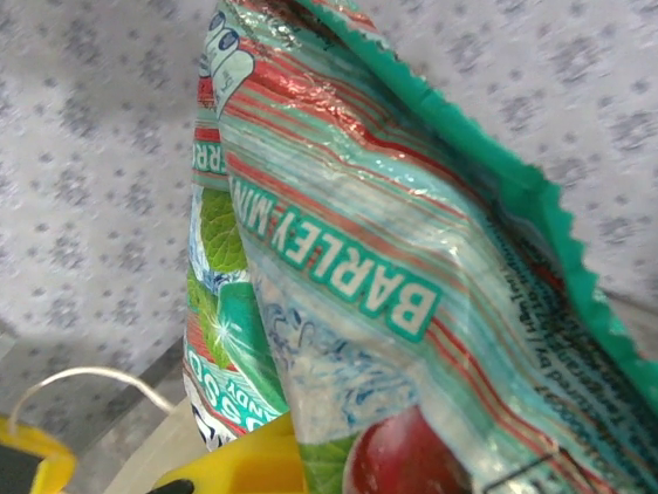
How far off is the spot at (109, 327) from whoever took this picture? No need to be exact.
About 0.68 meters.

What is the depth value of the spot at (324, 23)? No need to be exact.
About 0.08 meters.

Is distance camera to the spot at (481, 86) smaller than 0.2 meters? Yes or no?
No.

What is the distance between the camera and the spot at (425, 28)? No need to be exact.
About 0.51 meters.

